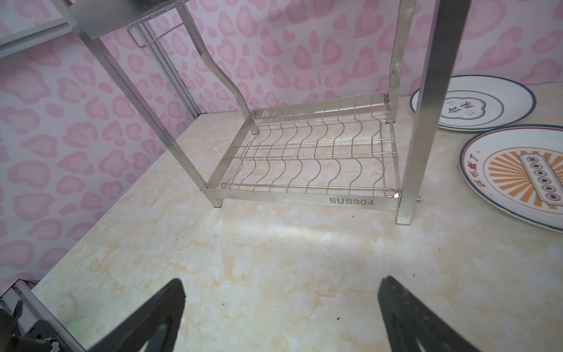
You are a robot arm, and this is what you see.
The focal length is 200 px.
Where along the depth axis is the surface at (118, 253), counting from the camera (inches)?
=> 18.5
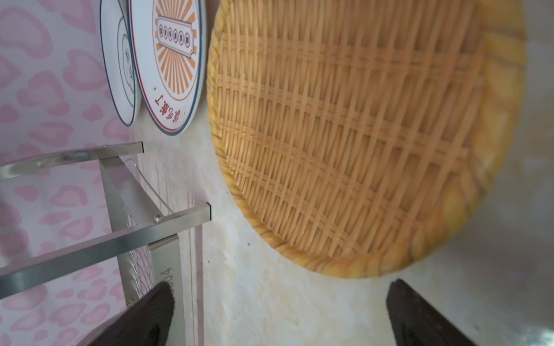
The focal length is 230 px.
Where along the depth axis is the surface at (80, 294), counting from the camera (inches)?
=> 25.2
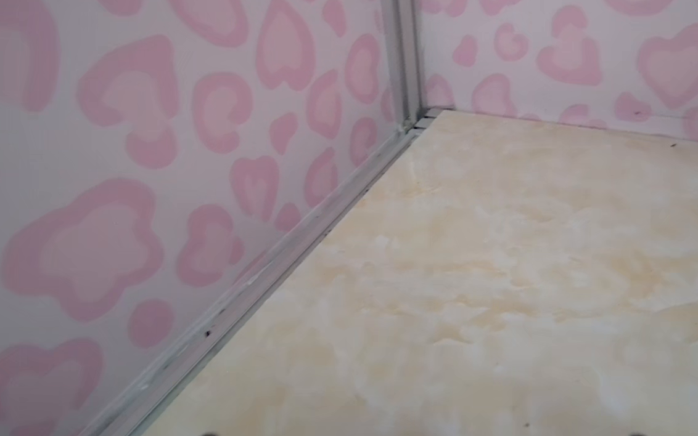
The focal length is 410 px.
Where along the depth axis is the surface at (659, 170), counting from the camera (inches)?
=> 12.9
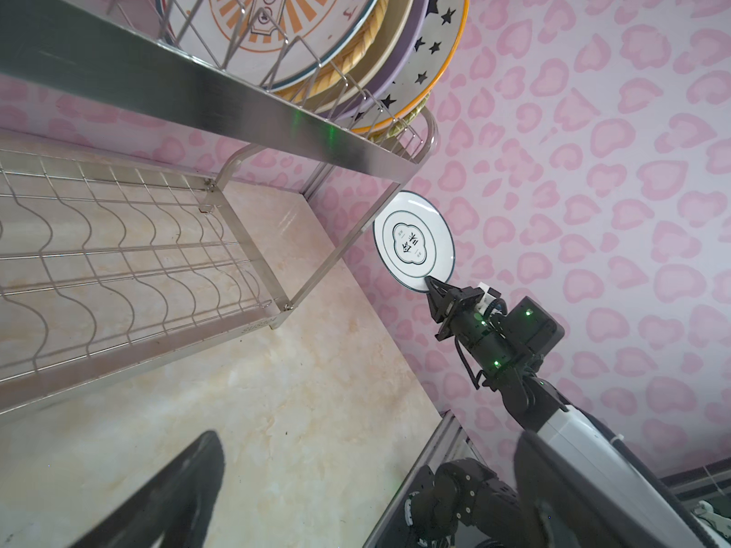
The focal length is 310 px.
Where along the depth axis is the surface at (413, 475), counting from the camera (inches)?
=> 22.4
